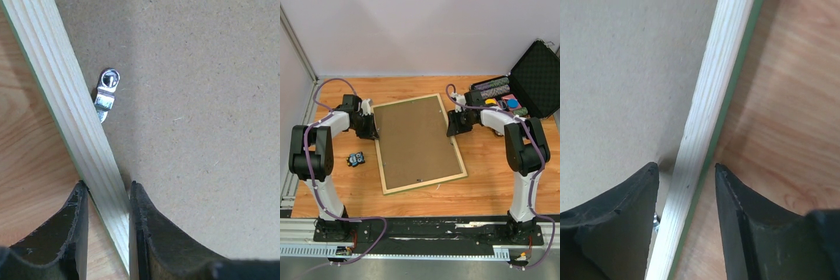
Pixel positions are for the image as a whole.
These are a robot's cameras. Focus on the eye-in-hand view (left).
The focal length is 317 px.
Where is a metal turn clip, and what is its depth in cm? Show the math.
Location: (108, 91)
Edges: (99, 119), (111, 68)
Size in pixels = √((111 − 99)² + (119 − 68)²) = 52 px
Physical size ≈ 2.2 cm
Distance = focal length × physical size ÷ size in pixels = 317 × 2.2 ÷ 52 = 13.4 cm
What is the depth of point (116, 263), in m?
0.187
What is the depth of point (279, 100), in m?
0.166
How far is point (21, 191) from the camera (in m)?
0.144
